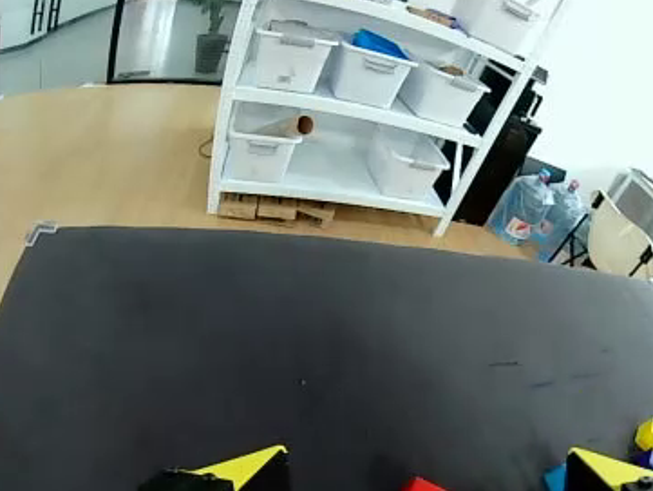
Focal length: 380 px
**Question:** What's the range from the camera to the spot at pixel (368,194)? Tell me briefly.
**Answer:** Roughly 1.74 metres.

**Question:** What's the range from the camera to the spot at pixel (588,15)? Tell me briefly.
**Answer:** Roughly 1.72 metres.

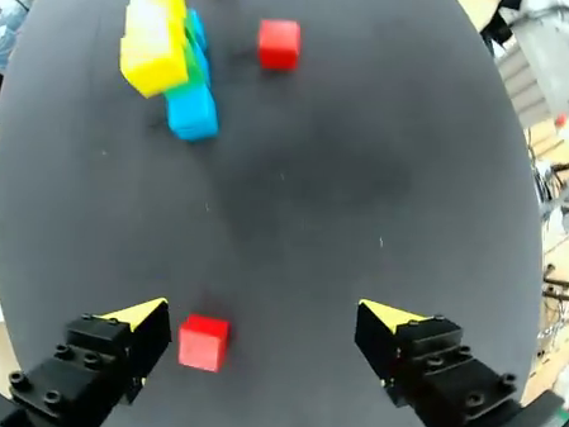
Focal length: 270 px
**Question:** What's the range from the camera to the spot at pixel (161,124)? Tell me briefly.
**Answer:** Roughly 0.20 metres.

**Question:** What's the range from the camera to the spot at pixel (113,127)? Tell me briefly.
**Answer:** Roughly 0.20 metres.

